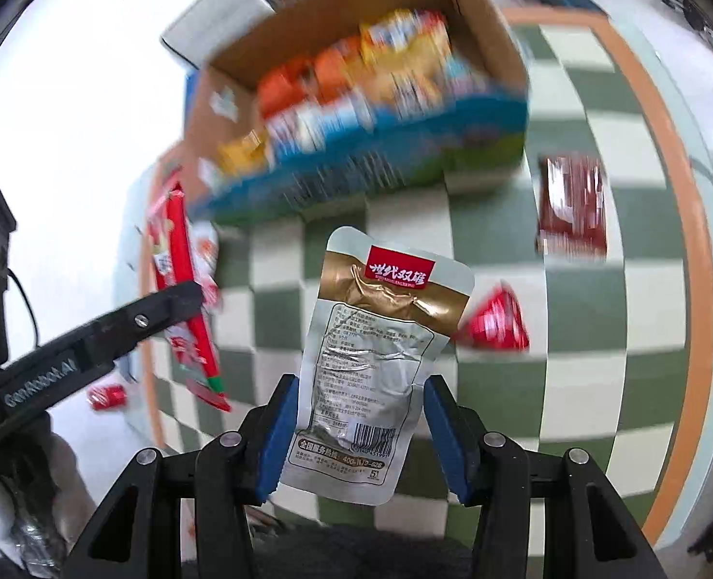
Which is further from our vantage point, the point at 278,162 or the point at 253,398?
the point at 253,398

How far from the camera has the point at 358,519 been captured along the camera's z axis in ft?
0.953

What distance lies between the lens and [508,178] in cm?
24.4

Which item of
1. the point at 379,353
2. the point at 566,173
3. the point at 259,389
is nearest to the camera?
the point at 379,353

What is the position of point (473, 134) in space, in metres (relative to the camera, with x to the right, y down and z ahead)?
(0.087, -0.117, 0.190)

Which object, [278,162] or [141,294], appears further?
[141,294]

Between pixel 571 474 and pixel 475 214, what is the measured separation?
0.246 m

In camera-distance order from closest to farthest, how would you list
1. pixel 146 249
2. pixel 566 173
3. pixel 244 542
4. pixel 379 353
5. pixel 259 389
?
pixel 244 542 → pixel 379 353 → pixel 566 173 → pixel 259 389 → pixel 146 249

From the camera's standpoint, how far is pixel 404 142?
20.3 centimetres

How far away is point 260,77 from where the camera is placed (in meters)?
0.365

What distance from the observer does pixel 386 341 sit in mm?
118

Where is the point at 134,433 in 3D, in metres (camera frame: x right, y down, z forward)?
(-0.643, 0.401, 0.605)

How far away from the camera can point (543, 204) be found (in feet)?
0.746

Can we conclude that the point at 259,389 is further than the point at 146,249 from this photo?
No

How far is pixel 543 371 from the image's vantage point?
0.221m

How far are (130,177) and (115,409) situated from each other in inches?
28.45

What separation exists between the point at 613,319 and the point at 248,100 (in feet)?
1.909

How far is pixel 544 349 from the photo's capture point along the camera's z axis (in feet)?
0.731

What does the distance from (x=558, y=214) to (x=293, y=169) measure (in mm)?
239

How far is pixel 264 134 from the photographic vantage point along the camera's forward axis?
1.088 feet

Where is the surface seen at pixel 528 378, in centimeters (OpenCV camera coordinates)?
(15.4, 7.8, 22.7)

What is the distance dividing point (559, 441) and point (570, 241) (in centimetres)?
18.6

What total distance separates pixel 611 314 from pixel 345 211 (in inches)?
11.40
